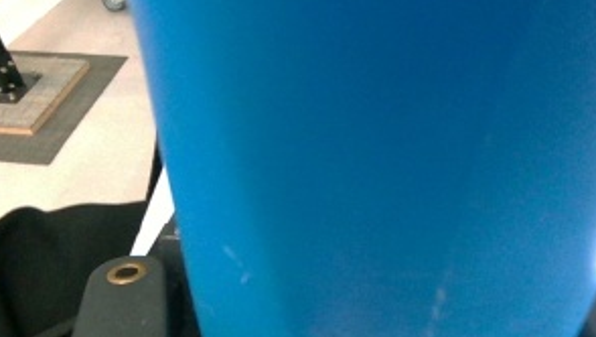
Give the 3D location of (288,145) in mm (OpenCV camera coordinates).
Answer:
(-1, -2, 42)

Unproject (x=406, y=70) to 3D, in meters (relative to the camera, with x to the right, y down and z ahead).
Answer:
(0.009, -0.008, 0.037)

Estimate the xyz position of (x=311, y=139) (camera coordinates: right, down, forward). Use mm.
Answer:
(1, -3, 42)

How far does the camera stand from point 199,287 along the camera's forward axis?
0.062 meters

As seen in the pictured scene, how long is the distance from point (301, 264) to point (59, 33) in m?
2.648

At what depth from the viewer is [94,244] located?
1.166 ft

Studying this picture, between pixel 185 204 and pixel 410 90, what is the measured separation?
0.099ft

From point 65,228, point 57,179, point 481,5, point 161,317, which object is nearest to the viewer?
point 481,5

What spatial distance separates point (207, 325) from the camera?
66 mm

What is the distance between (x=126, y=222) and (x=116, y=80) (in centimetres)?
161.4

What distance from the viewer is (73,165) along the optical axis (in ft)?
4.655

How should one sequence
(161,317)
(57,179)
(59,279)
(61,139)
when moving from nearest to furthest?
(161,317) → (59,279) → (57,179) → (61,139)

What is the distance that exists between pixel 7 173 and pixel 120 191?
0.398 meters

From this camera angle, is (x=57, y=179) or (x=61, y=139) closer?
(x=57, y=179)

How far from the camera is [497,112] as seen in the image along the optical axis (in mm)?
39

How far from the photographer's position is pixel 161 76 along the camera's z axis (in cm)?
4.5

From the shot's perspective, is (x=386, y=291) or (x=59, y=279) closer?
(x=386, y=291)

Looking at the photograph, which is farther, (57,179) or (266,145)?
(57,179)

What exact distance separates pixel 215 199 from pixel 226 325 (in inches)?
0.89

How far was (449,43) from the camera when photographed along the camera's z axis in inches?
1.41

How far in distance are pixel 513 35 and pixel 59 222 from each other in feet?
1.346

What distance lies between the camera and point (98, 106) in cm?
167.6

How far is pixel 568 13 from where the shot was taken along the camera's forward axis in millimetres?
35
